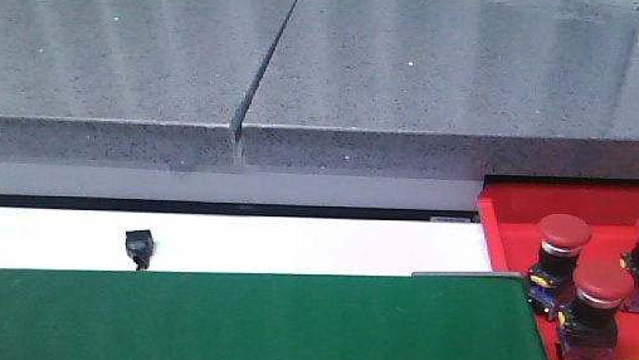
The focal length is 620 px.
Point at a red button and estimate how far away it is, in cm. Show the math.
Pixel: (564, 230)
Endpoints: (540, 231), (590, 231)
Span in the image = 590 - 540 = 50 px
Real span ≈ 3.5 cm
Depth = focal length * real span / span in the image = 620 * 3.5 / 50 = 43.4 cm
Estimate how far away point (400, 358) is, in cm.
35.8
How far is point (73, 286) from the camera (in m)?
0.40
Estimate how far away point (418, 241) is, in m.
0.57
